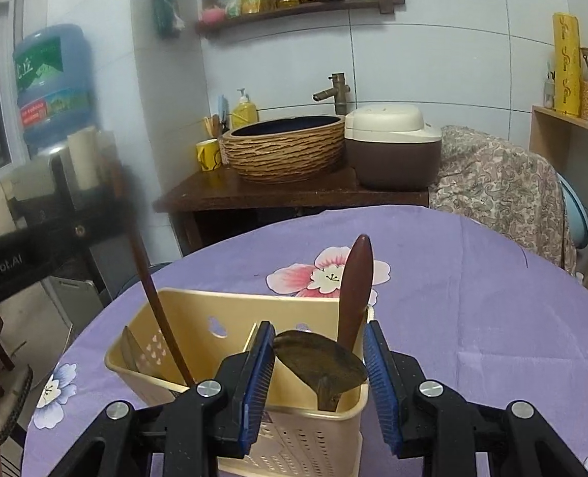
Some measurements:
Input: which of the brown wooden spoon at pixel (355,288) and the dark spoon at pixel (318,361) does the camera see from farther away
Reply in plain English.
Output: Of the brown wooden spoon at pixel (355,288) and the dark spoon at pixel (318,361), the one sitting further away is the brown wooden spoon.
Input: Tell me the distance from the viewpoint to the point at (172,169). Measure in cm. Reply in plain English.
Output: The point at (172,169) appears at a camera distance of 99.6 centimetres.
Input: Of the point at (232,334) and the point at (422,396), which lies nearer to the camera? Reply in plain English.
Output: Between the point at (232,334) and the point at (422,396), the lens is nearest to the point at (422,396).
